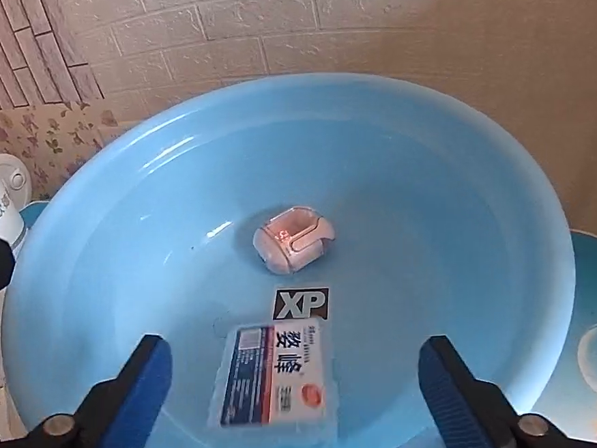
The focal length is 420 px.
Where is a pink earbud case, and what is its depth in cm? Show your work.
Pixel: (292, 239)
Edge pixels: (263, 259), (325, 218)
Size in pixels = sqrt((325 - 263)**2 + (259 - 218)**2) = 74 px
Actual size ~ 4.6 cm
Distance from the camera = focal length * actual size / size in pixels = 420 * 4.6 / 74 = 26.1 cm
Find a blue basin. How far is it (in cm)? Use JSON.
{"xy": [533, 239], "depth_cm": 14.5}
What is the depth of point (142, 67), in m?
0.723
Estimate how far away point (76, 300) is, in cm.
19.3
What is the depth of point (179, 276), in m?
0.265
